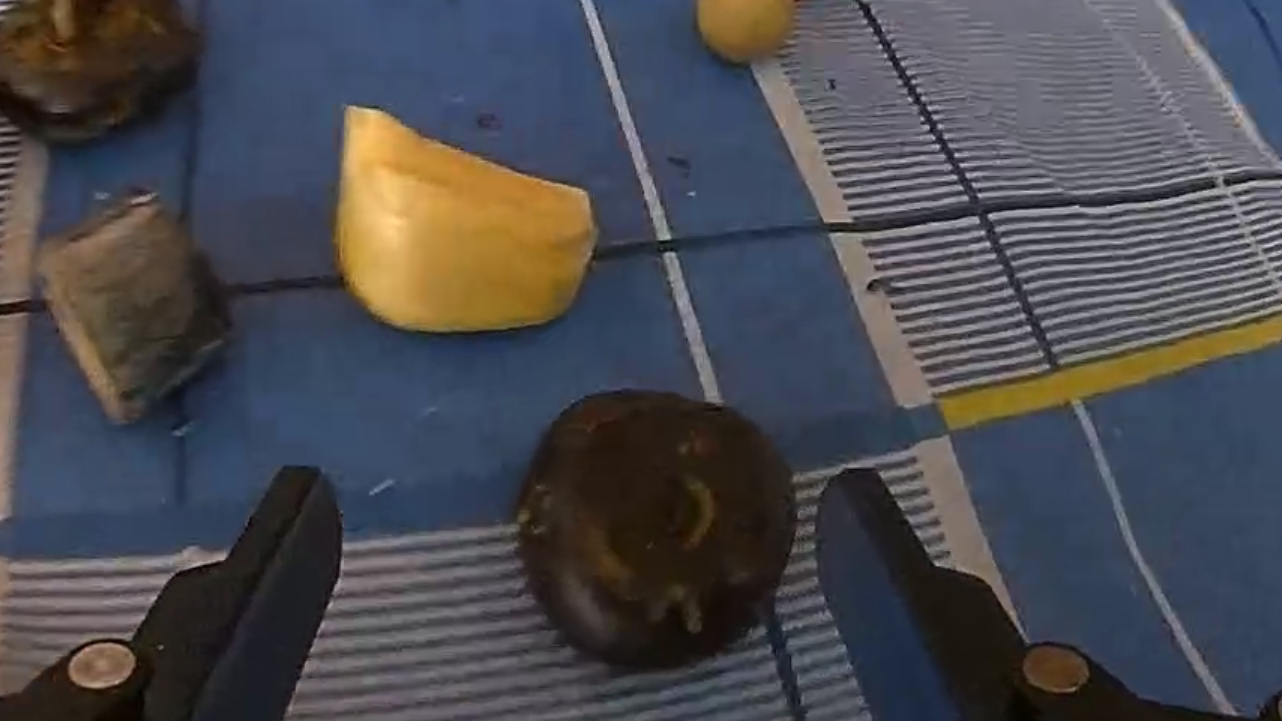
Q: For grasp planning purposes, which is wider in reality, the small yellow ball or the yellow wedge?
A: yellow wedge
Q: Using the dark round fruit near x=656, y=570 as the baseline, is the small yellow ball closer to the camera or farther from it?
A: farther
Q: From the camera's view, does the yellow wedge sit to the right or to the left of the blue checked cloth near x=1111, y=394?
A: left
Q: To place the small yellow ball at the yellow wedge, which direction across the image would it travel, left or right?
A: left
